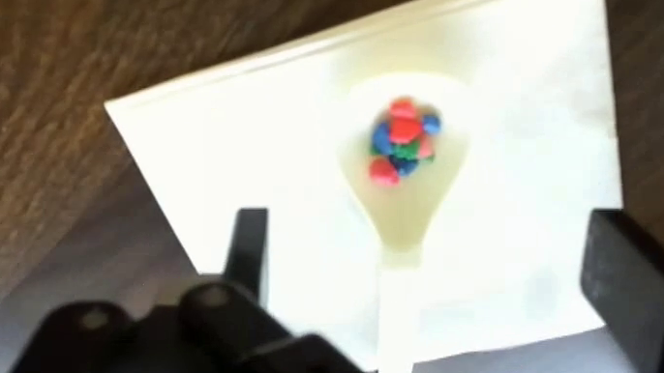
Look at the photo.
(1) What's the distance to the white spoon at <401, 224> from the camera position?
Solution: The camera is 19.8 cm from the white spoon at <401, 224>.
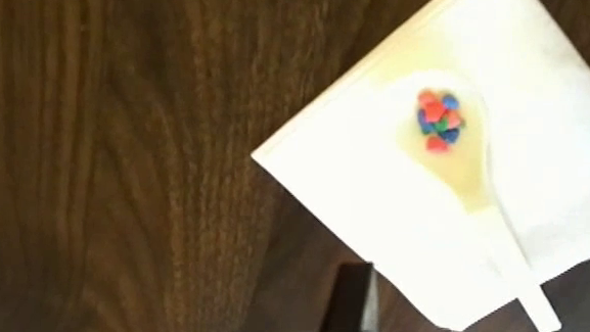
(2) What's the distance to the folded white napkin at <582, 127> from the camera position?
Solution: The camera is 27.0 cm from the folded white napkin at <582, 127>.
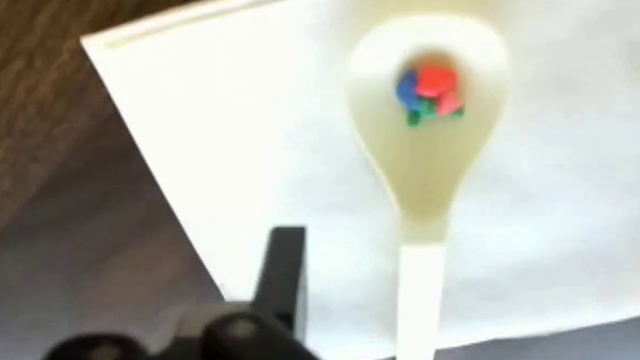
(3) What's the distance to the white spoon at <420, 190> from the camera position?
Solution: The camera is 19.2 cm from the white spoon at <420, 190>.
